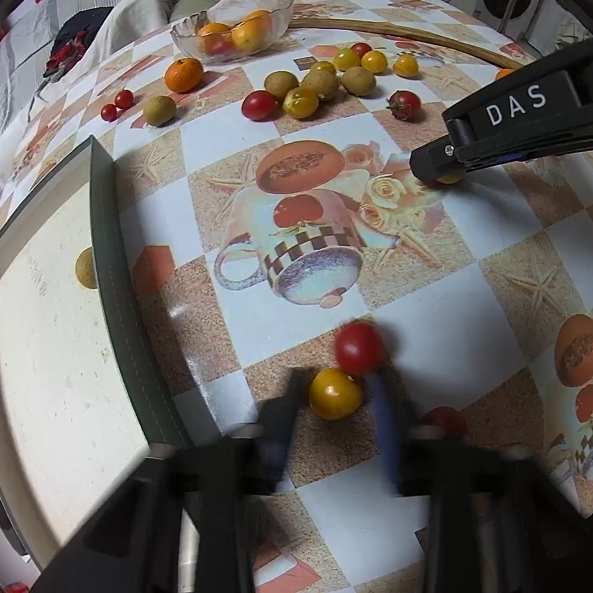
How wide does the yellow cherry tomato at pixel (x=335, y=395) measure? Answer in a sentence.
The width across the yellow cherry tomato at pixel (x=335, y=395) works out to 2.1 cm.

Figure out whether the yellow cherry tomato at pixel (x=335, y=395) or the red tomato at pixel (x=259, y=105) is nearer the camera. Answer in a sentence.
Comparing how far the red tomato at pixel (x=259, y=105) and the yellow cherry tomato at pixel (x=335, y=395) are from the camera, the nearer is the yellow cherry tomato.

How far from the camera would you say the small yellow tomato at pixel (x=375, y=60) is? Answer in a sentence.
The z-distance from the camera to the small yellow tomato at pixel (x=375, y=60) is 17.5 cm.

